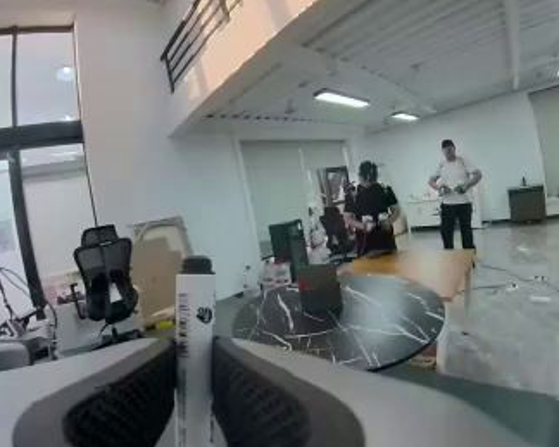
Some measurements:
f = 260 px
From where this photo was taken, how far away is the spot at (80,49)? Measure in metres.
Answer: The camera is 2.547 m from the spot at (80,49).
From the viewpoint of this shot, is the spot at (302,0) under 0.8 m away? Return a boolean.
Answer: False
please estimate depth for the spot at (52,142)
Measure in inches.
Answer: Close to 100.6 in.
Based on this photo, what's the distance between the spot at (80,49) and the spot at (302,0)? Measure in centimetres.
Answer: My estimate is 331.1 cm.
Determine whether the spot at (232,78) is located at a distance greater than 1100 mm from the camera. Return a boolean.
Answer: True
